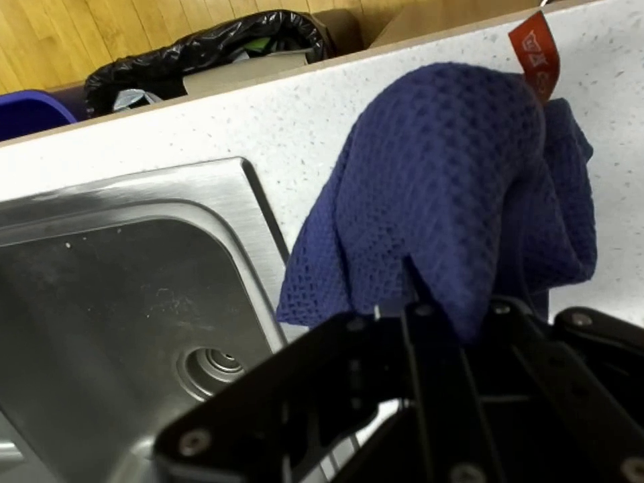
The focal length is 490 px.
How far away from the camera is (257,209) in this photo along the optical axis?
0.341 meters

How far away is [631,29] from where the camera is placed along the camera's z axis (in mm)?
247

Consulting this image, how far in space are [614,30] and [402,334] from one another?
0.738ft

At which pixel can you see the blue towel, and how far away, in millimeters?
(441,191), 124 millimeters

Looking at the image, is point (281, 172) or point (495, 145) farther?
point (281, 172)

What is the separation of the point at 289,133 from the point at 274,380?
231 mm

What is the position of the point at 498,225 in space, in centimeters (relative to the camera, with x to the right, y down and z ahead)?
(4.6, -0.4, 12.6)

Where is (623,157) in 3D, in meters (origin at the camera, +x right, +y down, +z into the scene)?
(0.175, -0.049, 0.278)

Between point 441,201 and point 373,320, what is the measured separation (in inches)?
1.38

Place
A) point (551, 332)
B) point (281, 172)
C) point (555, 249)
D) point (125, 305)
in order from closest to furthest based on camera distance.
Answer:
point (551, 332) → point (555, 249) → point (281, 172) → point (125, 305)

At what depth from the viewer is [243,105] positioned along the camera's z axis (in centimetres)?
30.9

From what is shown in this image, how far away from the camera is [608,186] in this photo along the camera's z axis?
0.947 feet

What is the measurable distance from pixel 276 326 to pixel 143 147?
0.165 metres

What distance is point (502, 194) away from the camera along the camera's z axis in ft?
0.423

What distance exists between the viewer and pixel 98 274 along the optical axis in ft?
1.527

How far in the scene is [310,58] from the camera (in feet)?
2.070

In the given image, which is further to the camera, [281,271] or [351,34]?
[351,34]

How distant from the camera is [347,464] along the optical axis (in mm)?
84

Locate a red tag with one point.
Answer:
(537,55)
